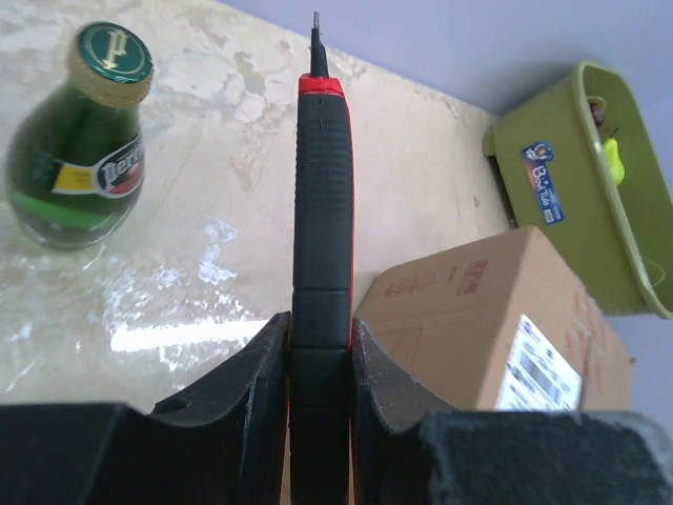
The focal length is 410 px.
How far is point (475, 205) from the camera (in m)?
0.625
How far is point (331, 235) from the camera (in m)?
0.117
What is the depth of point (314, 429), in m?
0.114
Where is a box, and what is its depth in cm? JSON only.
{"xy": [491, 321], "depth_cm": 27.5}
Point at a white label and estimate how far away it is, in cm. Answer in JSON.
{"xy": [541, 381], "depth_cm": 27.3}
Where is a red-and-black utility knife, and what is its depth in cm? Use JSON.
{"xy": [323, 195], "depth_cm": 11.7}
